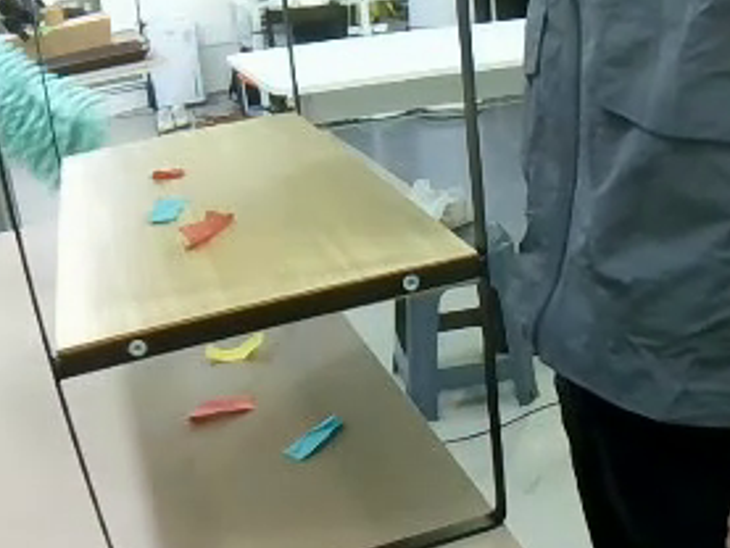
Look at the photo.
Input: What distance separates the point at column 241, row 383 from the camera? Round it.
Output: ~0.71 m.
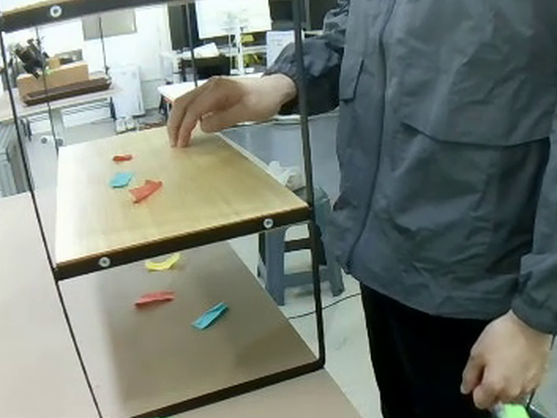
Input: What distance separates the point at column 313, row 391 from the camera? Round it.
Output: ~0.48 m.
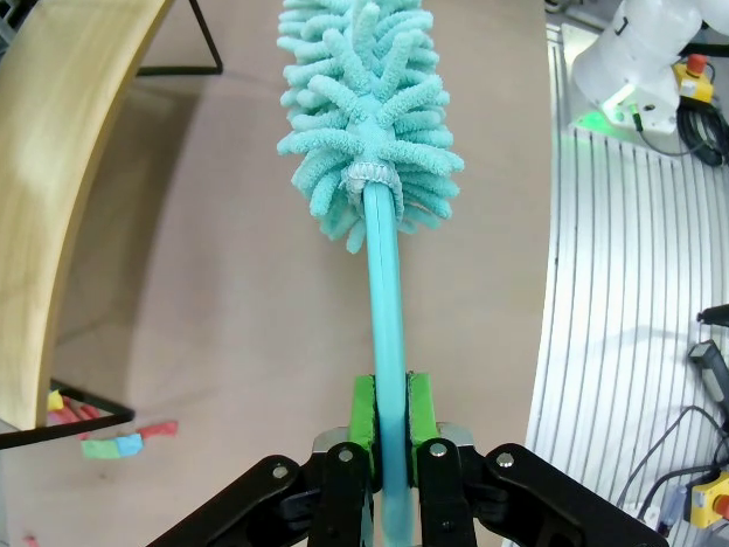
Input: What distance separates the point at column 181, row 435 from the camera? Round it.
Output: ~0.38 m.
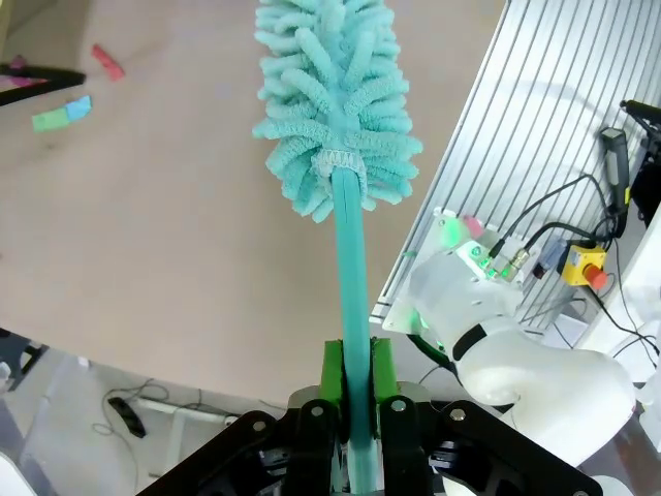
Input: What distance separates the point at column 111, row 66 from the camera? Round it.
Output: ~0.30 m.
